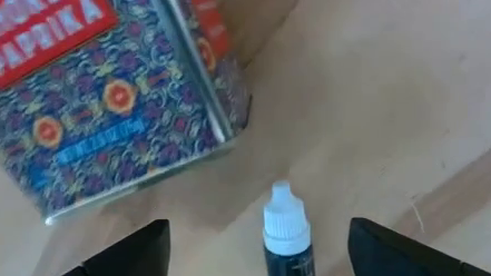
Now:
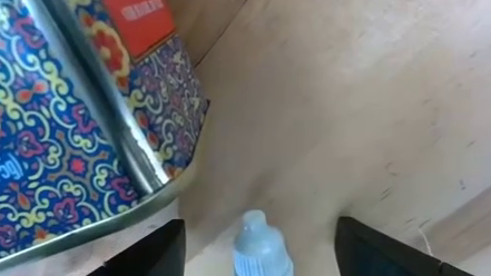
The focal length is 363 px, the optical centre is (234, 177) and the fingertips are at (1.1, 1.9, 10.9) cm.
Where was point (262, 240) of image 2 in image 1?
[287, 201]
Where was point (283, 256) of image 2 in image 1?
[303, 218]
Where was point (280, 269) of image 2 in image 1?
[300, 227]
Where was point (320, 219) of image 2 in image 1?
[331, 193]
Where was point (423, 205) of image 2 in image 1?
[413, 182]
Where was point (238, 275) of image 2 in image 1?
[267, 231]
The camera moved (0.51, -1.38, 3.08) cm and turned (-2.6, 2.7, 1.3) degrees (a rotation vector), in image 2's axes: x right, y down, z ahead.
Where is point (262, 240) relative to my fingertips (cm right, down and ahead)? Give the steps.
Same point in image 1: (287, 201)
Lens distortion: small
Corrected for the turn = (287, 201) rotated by (2.6, -2.7, -1.3) degrees = (270, 183)
Disparity in y = 183 − 240 = -57 px
Pixels from centre = 183 − 177 = 6 px
Depth = (focal length × move down − pixels from centre × move ahead) / disparity = (363 × (-1.38) − 6 × 3.08) / (-57) = (-500.94 − 18.48) / (-57) = -519.42 / (-57) = 9.1 cm
Right of the camera = (x − centre x) × depth / focal length = (262 − 234) × 9.1 / 363 = 0.7 cm
Down from the camera = (y − centre y) × depth / focal length = (240 − 177) × 9.1 / 363 = 1.6 cm
From the fingertips = (right, down, depth) − fingertips = (0.7, 1.6, 9.1) − (1.1, 1.9, 10.9) = (-0.4, -0.3, -1.8) cm
Between the fingers? yes
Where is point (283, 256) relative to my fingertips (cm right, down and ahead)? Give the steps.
Same point in image 1: (303, 218)
Lens distortion: small
Corrected for the turn = (303, 218) rotated by (2.6, -2.7, -1.3) degrees = (286, 200)
Disparity in y = 200 − 256 = -56 px
Pixels from centre = 200 − 177 = 23 px
Depth = (focal length × move down − pixels from centre × move ahead) / disparity = (363 × (-1.38) − 23 × 3.08) / (-56) = (-500.94 − 70.84) / (-56) = -571.78 / (-56) = 10.2 cm
Right of the camera = (x − centre x) × depth / focal length = (283 − 234) × 10.2 / 363 = 1.4 cm
Down from the camera = (y − centre y) × depth / focal length = (256 − 177) × 10.2 / 363 = 2.2 cm
From the fingertips = (right, down, depth) − fingertips = (1.4, 2.2, 10.2) − (1.1, 1.9, 10.9) = (0.3, 0.3, -0.7) cm
Between the fingers? yes
